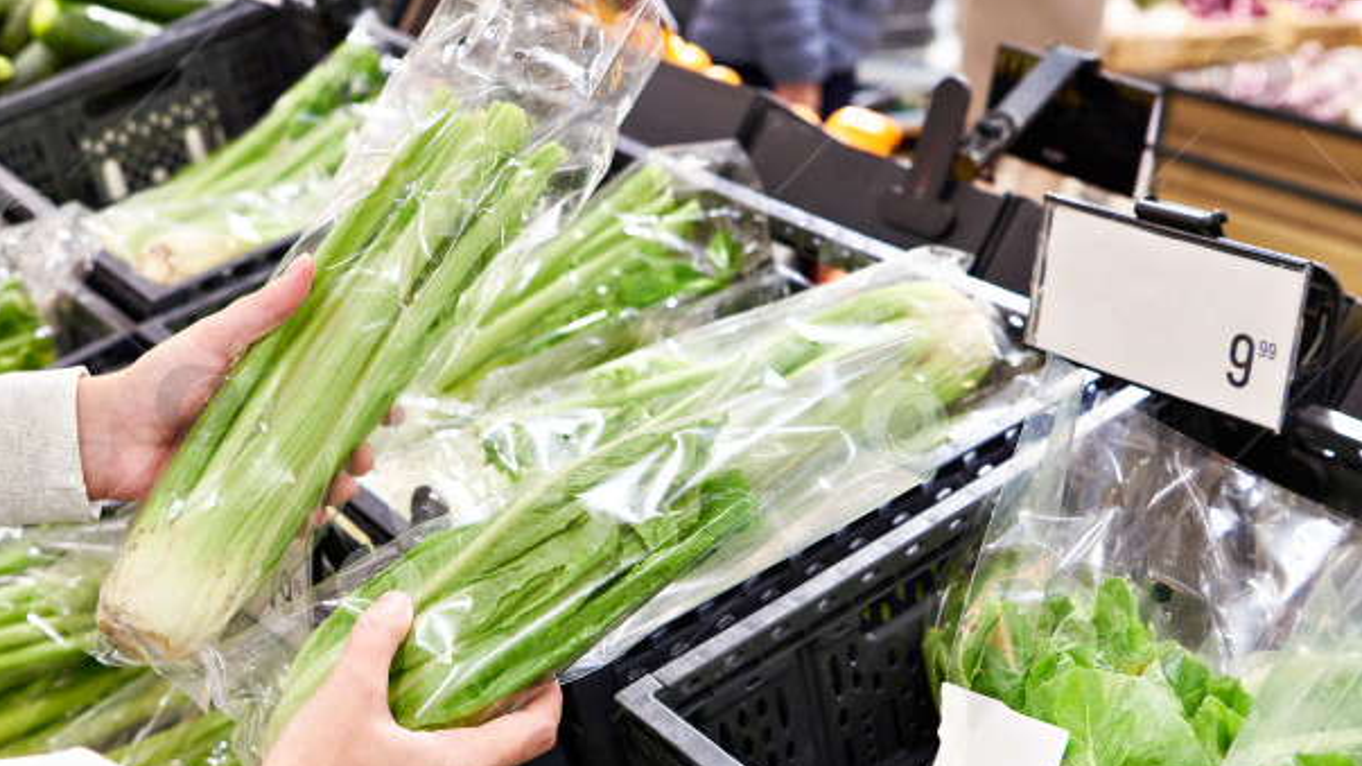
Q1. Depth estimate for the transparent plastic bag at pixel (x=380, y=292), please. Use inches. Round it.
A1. The camera is 33 in from the transparent plastic bag at pixel (x=380, y=292).

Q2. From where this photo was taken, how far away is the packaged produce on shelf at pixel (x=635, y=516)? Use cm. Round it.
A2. Its depth is about 77 cm.

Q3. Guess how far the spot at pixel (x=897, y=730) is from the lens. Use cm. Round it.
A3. About 89 cm.

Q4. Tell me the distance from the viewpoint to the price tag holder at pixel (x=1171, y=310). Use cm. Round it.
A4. 86 cm or so.

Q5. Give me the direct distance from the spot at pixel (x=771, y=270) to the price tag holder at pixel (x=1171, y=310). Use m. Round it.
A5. My estimate is 0.30 m.

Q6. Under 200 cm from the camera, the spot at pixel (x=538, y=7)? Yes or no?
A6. yes

